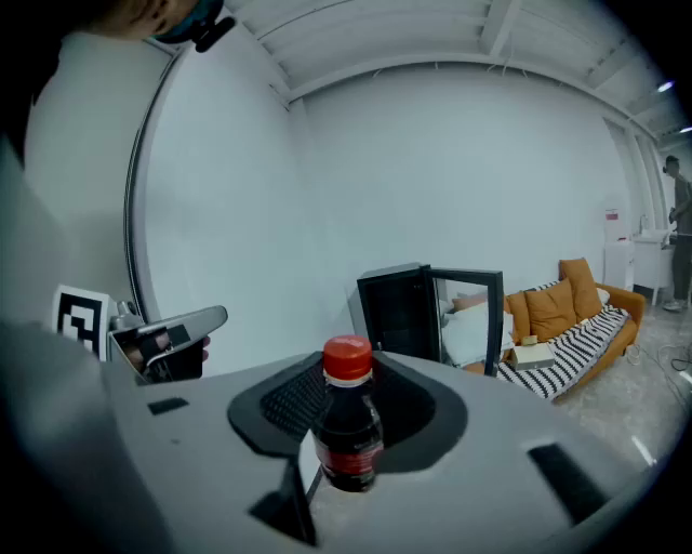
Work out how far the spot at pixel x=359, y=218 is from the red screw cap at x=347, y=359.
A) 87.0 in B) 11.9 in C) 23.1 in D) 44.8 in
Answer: D
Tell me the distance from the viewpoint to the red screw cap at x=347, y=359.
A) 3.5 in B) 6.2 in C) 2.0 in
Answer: A
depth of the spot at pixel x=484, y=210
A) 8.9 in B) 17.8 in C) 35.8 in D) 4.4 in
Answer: C
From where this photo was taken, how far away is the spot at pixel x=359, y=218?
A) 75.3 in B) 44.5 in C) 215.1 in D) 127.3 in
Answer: B
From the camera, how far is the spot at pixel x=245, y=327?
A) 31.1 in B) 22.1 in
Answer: B
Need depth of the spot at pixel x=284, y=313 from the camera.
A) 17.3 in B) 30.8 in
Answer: B
